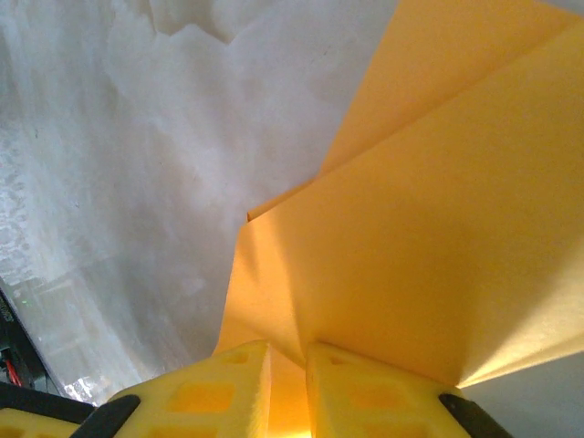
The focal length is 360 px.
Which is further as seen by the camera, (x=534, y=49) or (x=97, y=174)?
(x=97, y=174)

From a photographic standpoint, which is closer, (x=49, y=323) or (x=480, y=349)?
(x=480, y=349)

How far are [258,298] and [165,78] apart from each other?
0.243 ft

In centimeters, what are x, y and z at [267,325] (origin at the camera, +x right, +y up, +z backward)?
(-0.7, -2.9, -10.1)

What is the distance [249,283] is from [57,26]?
0.149 metres

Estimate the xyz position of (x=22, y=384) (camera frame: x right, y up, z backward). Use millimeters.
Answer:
(-257, -154, -338)

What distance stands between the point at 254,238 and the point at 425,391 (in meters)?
0.053

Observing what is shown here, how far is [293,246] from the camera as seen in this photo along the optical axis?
87 millimetres

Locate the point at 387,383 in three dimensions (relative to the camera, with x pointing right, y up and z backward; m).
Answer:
(0.018, -0.031, -0.069)

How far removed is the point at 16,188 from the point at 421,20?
0.292m

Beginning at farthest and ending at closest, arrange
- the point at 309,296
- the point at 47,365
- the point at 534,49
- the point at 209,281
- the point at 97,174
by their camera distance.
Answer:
the point at 47,365 > the point at 97,174 > the point at 209,281 > the point at 309,296 > the point at 534,49

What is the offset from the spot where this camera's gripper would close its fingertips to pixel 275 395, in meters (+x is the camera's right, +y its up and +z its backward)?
(-0.005, -0.014, -0.009)

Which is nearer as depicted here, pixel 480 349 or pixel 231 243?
pixel 480 349

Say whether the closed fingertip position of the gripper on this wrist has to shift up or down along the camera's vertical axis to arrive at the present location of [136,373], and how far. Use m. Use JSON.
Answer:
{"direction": "down", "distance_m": 0.039}

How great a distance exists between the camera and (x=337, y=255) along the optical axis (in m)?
0.080

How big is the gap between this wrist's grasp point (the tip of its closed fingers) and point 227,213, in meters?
0.044

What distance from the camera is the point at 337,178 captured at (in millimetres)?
76

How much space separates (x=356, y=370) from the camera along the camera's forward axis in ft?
0.239

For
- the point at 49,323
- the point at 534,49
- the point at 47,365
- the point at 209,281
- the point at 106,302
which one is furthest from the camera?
the point at 47,365

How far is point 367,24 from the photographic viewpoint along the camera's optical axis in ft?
0.220

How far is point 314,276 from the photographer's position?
85 millimetres

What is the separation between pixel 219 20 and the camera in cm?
9.2

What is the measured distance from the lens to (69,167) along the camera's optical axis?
0.587 ft

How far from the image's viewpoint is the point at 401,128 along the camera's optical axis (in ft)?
0.218

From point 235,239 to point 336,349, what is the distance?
0.139 feet

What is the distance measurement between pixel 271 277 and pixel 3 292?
0.403 m

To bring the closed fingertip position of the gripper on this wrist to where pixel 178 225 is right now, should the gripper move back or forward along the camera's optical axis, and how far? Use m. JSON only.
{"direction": "forward", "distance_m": 0.030}
